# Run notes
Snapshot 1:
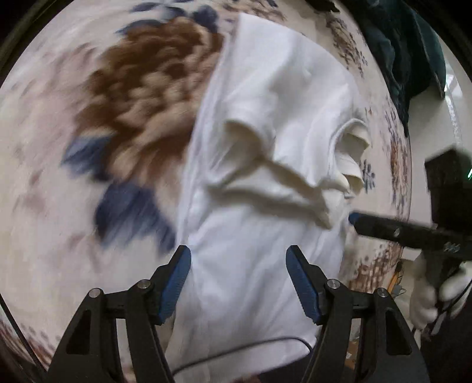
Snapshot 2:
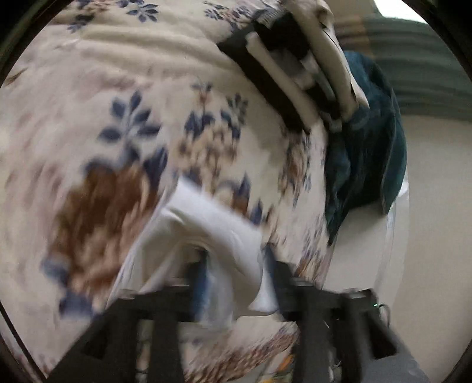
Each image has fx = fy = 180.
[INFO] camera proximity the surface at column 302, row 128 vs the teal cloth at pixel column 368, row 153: The surface at column 302, row 128.
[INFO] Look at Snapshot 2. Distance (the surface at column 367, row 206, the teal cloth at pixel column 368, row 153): 0.415 m.
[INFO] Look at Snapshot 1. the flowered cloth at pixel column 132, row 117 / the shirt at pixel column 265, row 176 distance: 0.097 m.
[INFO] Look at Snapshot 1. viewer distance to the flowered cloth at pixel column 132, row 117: 0.092 m.
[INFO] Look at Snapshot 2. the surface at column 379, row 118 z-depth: 0.506 m.
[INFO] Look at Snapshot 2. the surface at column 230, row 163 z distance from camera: 0.270 m.
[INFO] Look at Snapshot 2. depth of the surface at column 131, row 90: 0.144 m.
